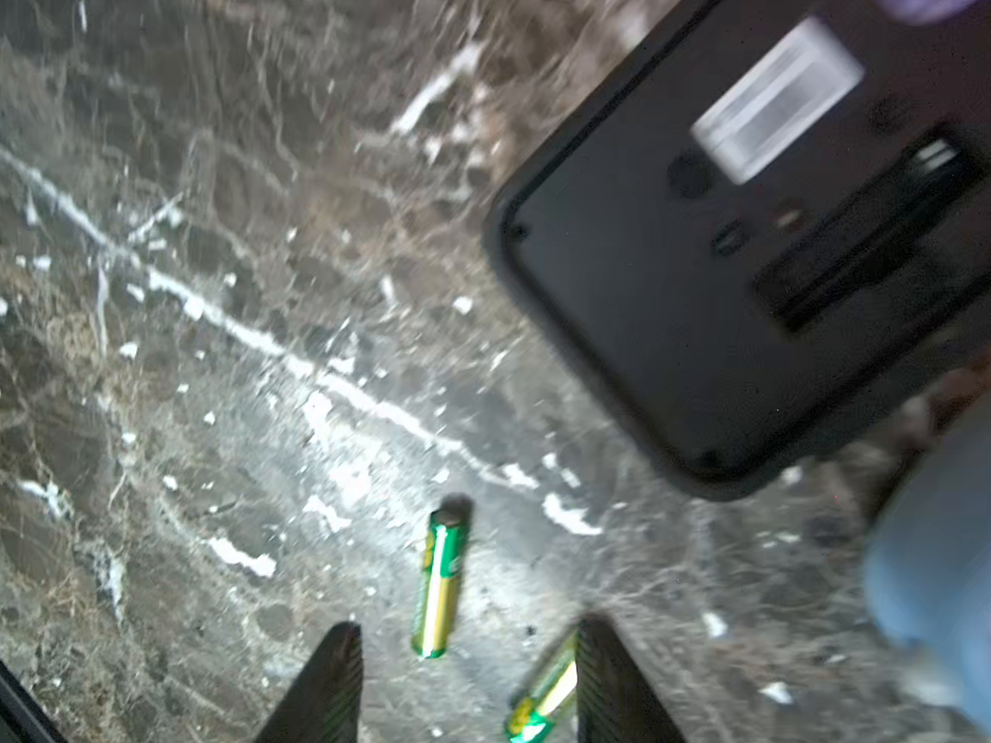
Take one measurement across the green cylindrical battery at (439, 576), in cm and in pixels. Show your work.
Physical size ≈ 5.3 cm
Edge pixels: (428, 657), (450, 508)
Apparent size = √((450 - 428)² + (657 - 508)²) = 151 px
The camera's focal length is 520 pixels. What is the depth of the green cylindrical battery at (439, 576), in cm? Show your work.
Depth = focal length × physical size / apparent size = 520 × 5.3 / 151 = 18.3 cm
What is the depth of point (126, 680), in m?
0.232
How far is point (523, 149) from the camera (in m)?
0.174
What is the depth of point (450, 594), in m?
0.189
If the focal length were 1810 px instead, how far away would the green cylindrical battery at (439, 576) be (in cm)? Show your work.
Depth = focal length × physical size / apparent size = 1810 × 5.3 / 151 = 63.5 cm
